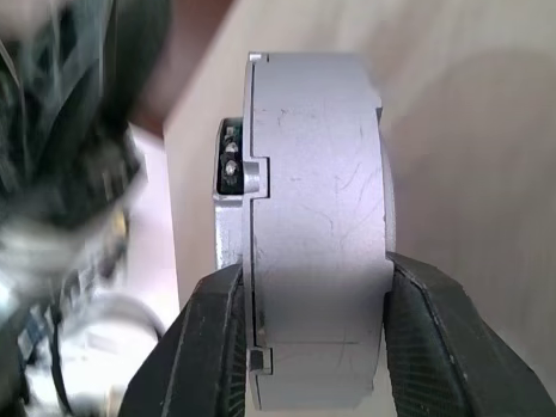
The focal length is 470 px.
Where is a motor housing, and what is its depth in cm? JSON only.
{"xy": [313, 231], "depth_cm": 8.9}
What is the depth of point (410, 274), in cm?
8.1
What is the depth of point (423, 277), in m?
0.079
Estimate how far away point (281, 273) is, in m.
0.089
